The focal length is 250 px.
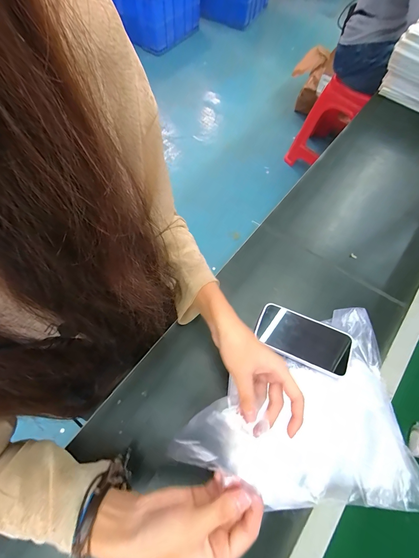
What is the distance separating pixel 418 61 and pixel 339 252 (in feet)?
1.669

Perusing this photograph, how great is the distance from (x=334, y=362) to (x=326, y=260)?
20.0 centimetres

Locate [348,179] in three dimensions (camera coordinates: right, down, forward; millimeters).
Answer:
(309, -222, 552)

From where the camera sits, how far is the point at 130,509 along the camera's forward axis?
0.792ft

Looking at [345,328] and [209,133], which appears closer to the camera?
[345,328]

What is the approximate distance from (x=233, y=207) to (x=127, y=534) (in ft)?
4.979

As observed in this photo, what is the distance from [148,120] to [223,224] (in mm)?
1336

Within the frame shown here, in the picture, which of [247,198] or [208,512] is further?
[247,198]

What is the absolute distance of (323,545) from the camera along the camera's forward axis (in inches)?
11.90

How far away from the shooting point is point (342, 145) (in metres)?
0.617

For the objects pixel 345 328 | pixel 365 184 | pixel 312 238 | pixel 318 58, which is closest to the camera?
pixel 345 328

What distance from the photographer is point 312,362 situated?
386 millimetres

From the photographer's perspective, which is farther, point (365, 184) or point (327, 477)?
point (365, 184)

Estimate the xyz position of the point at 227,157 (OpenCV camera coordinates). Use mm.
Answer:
(124, -850, 1730)

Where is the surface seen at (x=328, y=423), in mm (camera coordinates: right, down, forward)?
(171, 208, 358)

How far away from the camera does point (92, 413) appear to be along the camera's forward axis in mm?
353

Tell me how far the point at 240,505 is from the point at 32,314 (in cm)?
25.6

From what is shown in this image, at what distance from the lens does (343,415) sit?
1.165 feet

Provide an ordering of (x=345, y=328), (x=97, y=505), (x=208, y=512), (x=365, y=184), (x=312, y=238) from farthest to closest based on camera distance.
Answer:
(x=365, y=184) > (x=312, y=238) > (x=345, y=328) > (x=97, y=505) > (x=208, y=512)

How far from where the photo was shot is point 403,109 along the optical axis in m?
0.679

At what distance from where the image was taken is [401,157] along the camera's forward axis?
60.7cm

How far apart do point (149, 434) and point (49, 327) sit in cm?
23.8

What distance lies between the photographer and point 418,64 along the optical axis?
1.896ft
